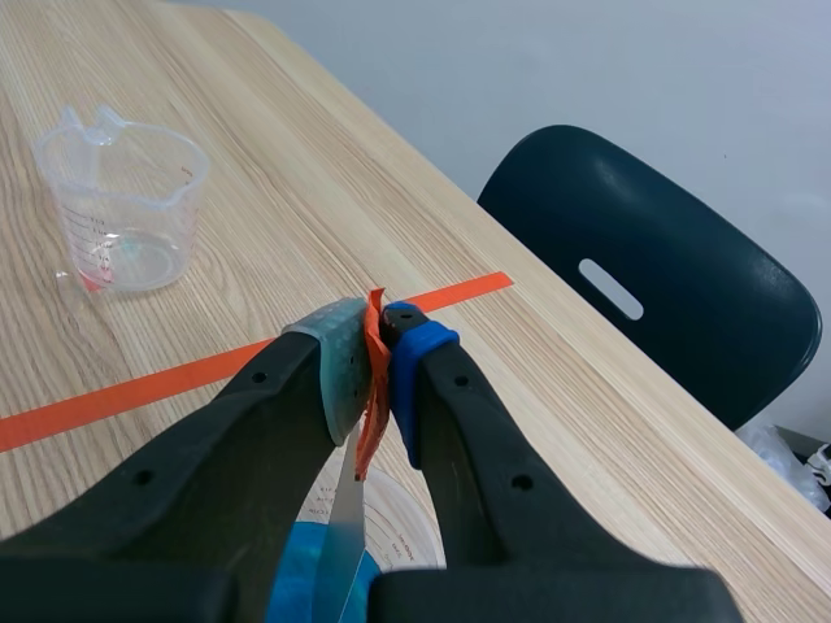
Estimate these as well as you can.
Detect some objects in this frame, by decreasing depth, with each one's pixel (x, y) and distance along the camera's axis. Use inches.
clear plastic bag: [765, 441]; 54.7 in
dark green chair: [722, 317]; 22.3 in
clear plastic measuring cup: [118, 153]; 13.8 in
orange tape strip: [21, 428]; 10.1 in

